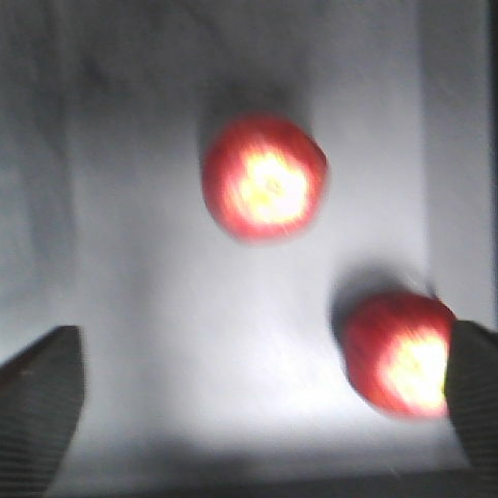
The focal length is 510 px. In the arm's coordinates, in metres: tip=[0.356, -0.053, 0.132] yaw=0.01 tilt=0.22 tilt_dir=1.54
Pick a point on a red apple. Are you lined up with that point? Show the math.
Red apple: at (266, 168)
Going straight down, the gripper lands at: (257, 241)
Offset right in the picture ≈ 0.003 m
Offset up in the picture ≈ 0.040 m
Picture right, in the arm's axes = (cos(yaw), sin(yaw)) = (cos(0.01), sin(0.01)) = (1.000, 0.010)
Picture up, in the arm's axes = (-sin(yaw), cos(yaw)) = (-0.010, 1.000)
Move = offset right × picture right + offset up × picture up = 0.003 × (1.000, 0.010) + 0.040 × (-0.010, 1.000) = (0.003, 0.040) m
Goal = tip + move = (0.356, -0.053) + (0.003, 0.040) = (0.359, -0.013) m
Distance to move = √(0.003² + 0.040²) = 0.040 m
Lined up (within 0.02 m)? 0.040 ≥ 0.02, so no
